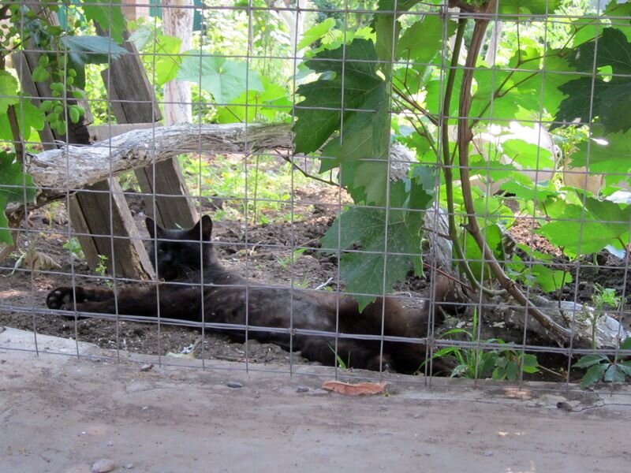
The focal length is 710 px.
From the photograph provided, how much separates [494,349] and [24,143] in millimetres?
1997

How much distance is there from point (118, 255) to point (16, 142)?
1518 mm

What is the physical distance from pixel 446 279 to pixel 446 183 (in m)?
1.00

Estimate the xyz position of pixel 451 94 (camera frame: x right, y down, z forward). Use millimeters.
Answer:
(534, -558, 2803)

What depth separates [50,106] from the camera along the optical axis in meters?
2.70

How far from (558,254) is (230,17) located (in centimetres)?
823

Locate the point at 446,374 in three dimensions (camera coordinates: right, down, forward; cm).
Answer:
(59, 63, 323)

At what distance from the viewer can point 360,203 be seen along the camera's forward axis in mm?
2744

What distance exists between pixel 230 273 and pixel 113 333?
41.9 inches

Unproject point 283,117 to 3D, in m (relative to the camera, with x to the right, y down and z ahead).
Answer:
(-0.26, -0.97, 5.85)

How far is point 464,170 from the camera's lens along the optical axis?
9.14ft

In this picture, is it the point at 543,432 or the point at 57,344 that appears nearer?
the point at 543,432

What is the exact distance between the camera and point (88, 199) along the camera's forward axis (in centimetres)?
395

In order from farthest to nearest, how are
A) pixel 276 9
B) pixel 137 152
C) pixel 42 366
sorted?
pixel 137 152
pixel 42 366
pixel 276 9

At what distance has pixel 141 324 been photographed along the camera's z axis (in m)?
3.65

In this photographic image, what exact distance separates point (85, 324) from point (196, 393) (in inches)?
46.7

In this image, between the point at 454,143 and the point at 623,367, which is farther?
the point at 454,143

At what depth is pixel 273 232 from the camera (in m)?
5.12

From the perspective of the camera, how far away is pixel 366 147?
2398 mm

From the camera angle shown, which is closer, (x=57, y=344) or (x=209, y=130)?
(x=57, y=344)

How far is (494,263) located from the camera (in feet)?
9.30

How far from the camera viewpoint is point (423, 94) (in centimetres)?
423

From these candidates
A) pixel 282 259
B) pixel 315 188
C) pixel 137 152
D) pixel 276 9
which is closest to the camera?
pixel 276 9
